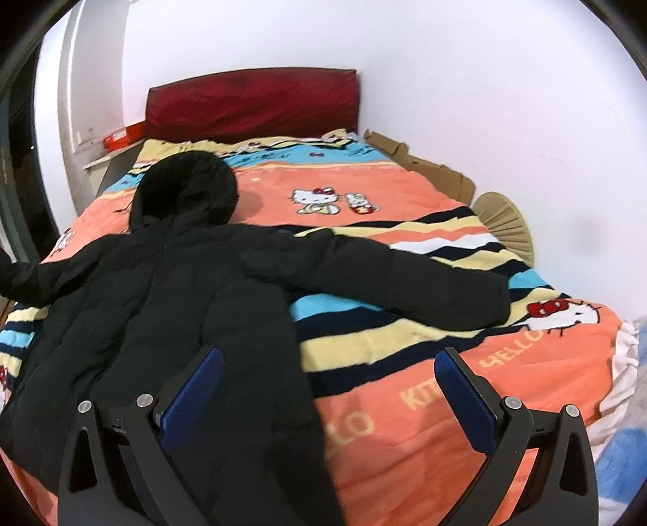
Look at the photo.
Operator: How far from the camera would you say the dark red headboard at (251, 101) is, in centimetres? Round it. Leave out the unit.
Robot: 126
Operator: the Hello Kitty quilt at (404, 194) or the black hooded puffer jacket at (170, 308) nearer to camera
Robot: black hooded puffer jacket
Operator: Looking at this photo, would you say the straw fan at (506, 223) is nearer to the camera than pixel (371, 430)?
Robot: No
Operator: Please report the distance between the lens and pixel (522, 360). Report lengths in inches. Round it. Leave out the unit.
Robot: 10
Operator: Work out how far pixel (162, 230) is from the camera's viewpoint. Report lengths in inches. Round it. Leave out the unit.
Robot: 19
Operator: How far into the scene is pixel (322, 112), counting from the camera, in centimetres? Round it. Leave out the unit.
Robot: 141
